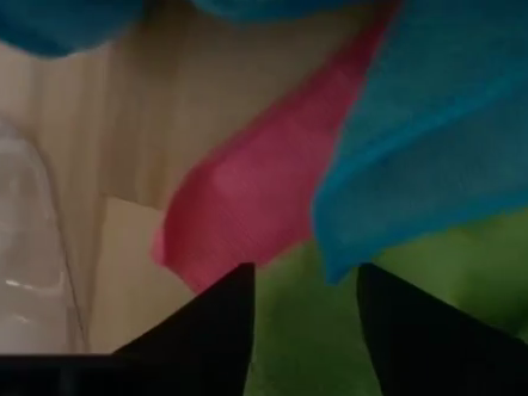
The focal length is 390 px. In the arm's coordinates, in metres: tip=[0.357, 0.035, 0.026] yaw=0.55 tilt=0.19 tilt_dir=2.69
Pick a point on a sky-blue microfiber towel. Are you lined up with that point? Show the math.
Sky-blue microfiber towel: pixel (54, 28)
Going straight down, the gripper lands at: (315, 273)
Gap right in the picture ≈ -0.059 m
Gap up in the picture ≈ 0.066 m
Picture right, in the arm's axes = (cos(yaw), sin(yaw)) = (cos(0.55), sin(0.55)) = (0.853, 0.523)
Picture up, in the arm's axes = (-sin(yaw), cos(yaw)) = (-0.523, 0.853)
Move = gap right × picture right + gap up × picture up = -0.059 × (0.853, 0.523) + 0.066 × (-0.523, 0.853) = (-0.085, 0.025) m
New position = tip + move = (0.357, 0.035) + (-0.085, 0.025) = (0.272, 0.060) m
Length of the move = √((-0.085)² + 0.025²) = 0.089 m
Lined up (within 0.02 m)? 0.089 ≥ 0.02, so no
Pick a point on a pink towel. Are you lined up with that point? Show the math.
Pink towel: pixel (237, 220)
Going straight down, the gripper lands at: (315, 273)
Gap right in the picture ≈ -0.027 m
Gap up in the picture ≈ 0.014 m
Picture right, in the arm's axes = (cos(yaw), sin(yaw)) = (cos(0.55), sin(0.55)) = (0.853, 0.523)
Picture up, in the arm's axes = (-sin(yaw), cos(yaw)) = (-0.523, 0.853)
Move = gap right × picture right + gap up × picture up = -0.027 × (0.853, 0.523) + 0.014 × (-0.523, 0.853) = (-0.030, -0.002) m
New position = tip + move = (0.357, 0.035) + (-0.030, -0.002) = (0.327, 0.033) m
Length of the move = √((-0.030)² + (-0.002)²) = 0.030 m
Lined up (within 0.02 m)? 0.030 ≥ 0.02, so no
